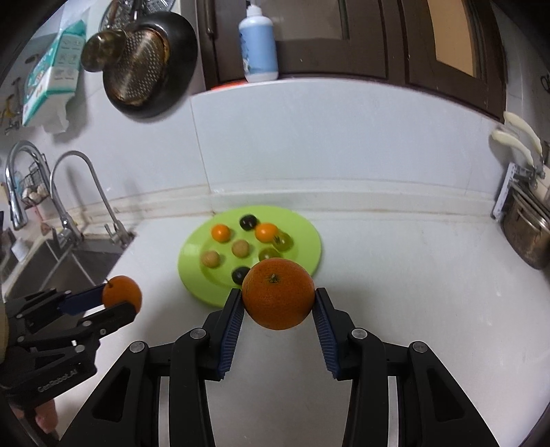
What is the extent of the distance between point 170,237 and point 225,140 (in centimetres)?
21.4

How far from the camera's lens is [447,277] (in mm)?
246

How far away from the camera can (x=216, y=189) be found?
411mm

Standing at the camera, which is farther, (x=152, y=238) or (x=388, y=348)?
(x=152, y=238)

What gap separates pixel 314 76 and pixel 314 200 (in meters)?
0.24

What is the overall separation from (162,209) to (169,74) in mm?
299

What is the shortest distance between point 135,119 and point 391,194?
1.750 feet

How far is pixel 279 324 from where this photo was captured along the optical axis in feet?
0.36

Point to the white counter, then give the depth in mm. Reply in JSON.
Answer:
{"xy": [413, 292], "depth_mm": 240}

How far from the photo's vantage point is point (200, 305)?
0.26m

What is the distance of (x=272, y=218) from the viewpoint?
0.37 meters

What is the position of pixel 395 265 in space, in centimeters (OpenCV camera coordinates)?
(17.7, 4.3, 28.2)

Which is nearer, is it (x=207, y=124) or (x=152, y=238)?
(x=207, y=124)

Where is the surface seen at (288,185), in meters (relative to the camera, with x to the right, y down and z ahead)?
(0.020, -0.096, 0.391)

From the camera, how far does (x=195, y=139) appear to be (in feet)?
1.13

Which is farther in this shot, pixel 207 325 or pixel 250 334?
pixel 250 334

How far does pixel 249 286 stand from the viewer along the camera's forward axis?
0.366 feet

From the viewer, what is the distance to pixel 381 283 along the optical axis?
26.1 centimetres
